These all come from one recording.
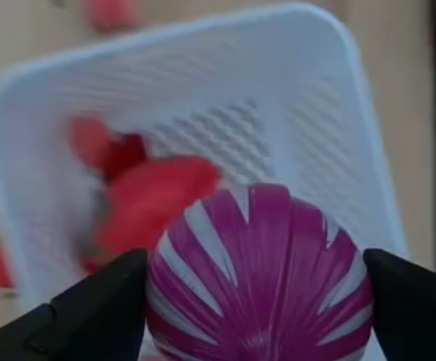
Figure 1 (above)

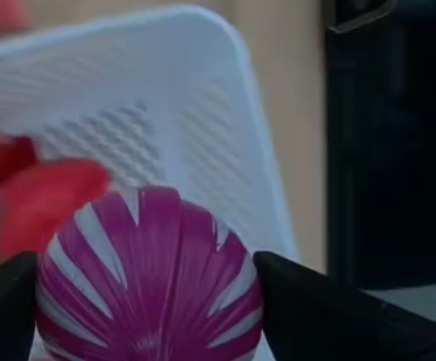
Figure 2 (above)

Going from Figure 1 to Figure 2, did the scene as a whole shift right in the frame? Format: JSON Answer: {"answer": "no"}
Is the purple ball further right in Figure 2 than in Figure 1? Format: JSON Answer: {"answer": "no"}
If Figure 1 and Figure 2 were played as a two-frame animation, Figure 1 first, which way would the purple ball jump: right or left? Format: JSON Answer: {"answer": "left"}
